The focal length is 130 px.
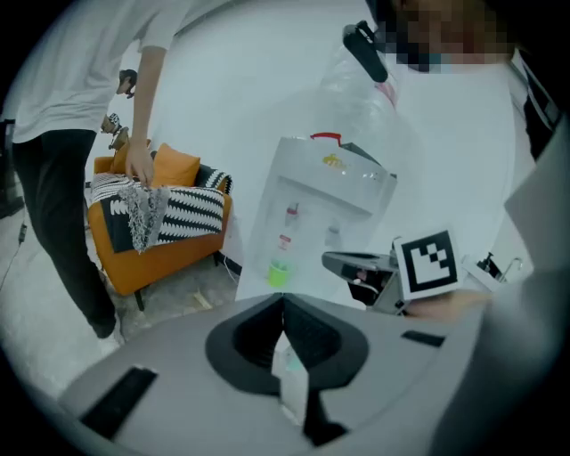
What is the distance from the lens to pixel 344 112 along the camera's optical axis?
261 mm

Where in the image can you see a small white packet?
(291, 378)

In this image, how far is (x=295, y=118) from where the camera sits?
1.819ft

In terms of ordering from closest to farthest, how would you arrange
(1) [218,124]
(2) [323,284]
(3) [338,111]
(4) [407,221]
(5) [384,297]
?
(5) [384,297], (3) [338,111], (2) [323,284], (4) [407,221], (1) [218,124]

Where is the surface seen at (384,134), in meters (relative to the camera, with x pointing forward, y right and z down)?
(0.283, 0.281, -0.263)

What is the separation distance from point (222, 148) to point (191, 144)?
360mm

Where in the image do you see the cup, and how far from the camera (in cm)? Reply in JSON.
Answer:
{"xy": [280, 274], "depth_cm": 39.5}

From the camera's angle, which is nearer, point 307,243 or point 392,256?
point 392,256

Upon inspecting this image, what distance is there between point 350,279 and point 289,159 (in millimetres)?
278

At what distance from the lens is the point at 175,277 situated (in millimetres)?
666

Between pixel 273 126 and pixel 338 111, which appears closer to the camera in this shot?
pixel 338 111

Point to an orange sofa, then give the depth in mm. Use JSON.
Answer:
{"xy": [170, 262], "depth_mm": 513}

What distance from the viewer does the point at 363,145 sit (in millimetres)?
297

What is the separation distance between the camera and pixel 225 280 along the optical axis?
82.5cm

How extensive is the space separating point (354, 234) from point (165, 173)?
1043 millimetres

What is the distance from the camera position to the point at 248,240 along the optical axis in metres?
0.814

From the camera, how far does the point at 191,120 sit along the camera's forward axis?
0.761m

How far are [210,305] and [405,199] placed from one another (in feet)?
3.554

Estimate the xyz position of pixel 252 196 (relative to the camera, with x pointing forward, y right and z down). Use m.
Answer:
(0.733, -0.182, -0.177)

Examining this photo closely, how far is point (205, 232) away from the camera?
1.931ft
